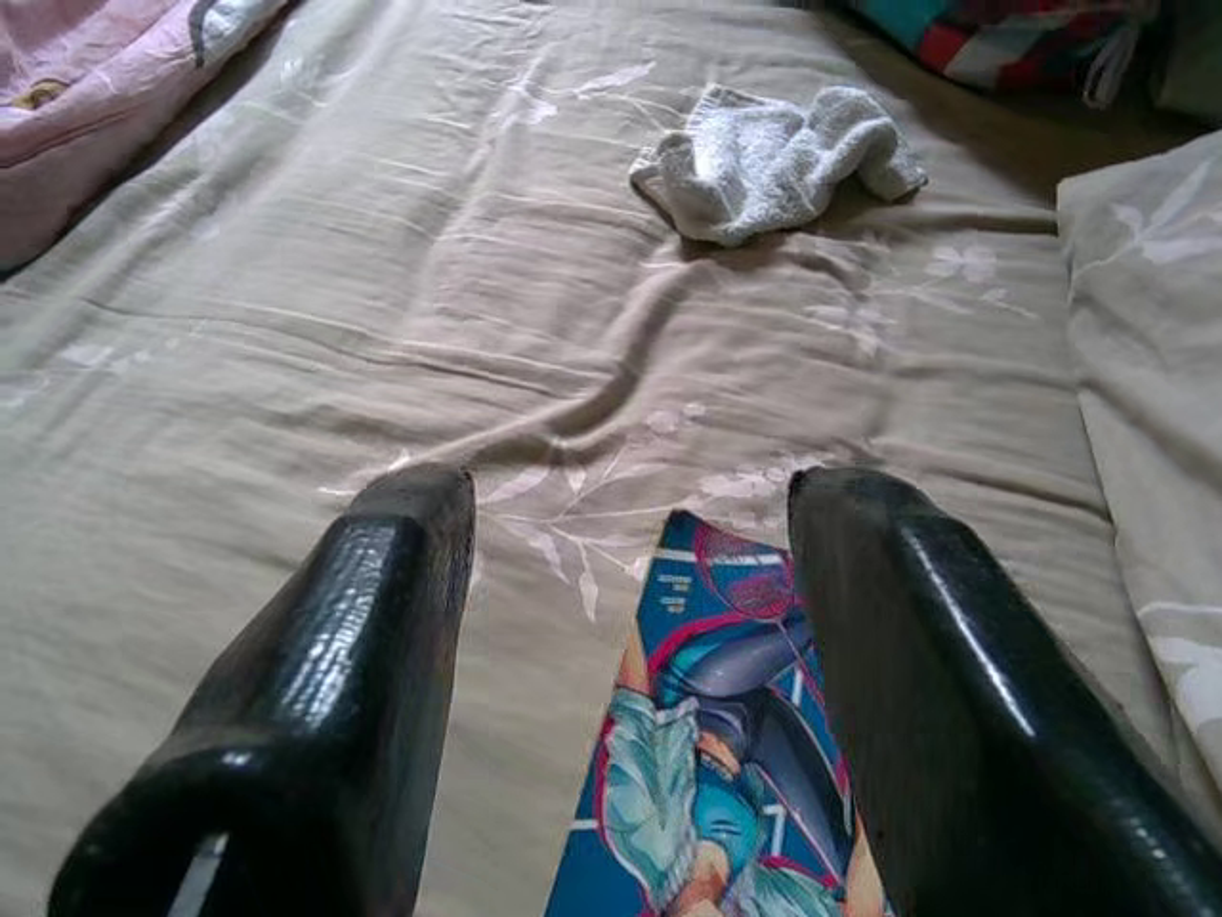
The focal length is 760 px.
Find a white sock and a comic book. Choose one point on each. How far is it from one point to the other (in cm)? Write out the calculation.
White sock: pixel (774, 161), depth ≈ 52.3 cm
Comic book: pixel (736, 805), depth ≈ 28.3 cm
Gap in the image plane ≈ 33.8 cm
Depth gap = 52.3 - 28.3 = 24.0 cm
Straight-line distance = √(gap in the image plane² + depth gap²) = √(33.8² + 24.0²) = 41.5 cm
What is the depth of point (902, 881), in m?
0.072
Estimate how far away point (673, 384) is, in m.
0.442
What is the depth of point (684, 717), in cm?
30.4
